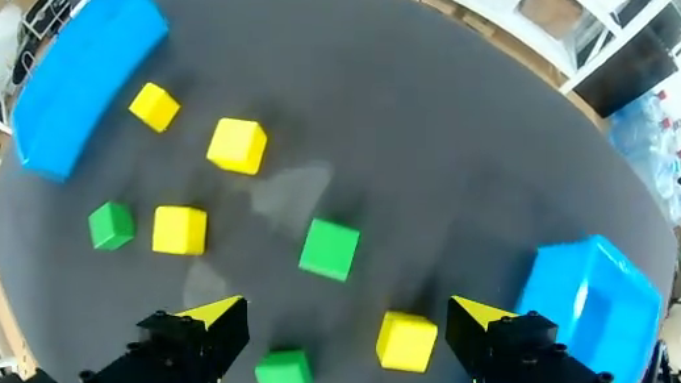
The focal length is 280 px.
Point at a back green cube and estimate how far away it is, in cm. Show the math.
Position in the image: (330, 249)
Opposite edges: (320, 275), (337, 224)
Span in the image = √((337 - 320)² + (275 - 224)²) = 54 px
Actual span ≈ 3.2 cm
Depth = focal length · actual span / span in the image = 280 · 3.2 / 54 = 16.6 cm
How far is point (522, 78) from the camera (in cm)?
23.0
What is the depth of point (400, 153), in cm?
20.6
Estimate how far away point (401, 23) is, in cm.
23.3
